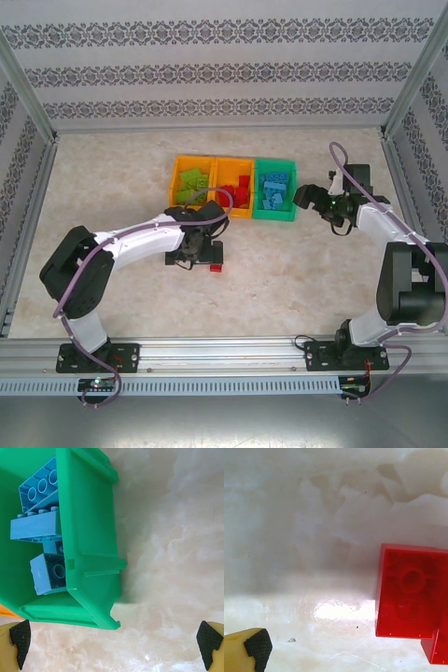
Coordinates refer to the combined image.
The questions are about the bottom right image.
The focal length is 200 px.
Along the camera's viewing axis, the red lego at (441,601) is 10.1 centimeters out.
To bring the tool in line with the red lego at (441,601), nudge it right.
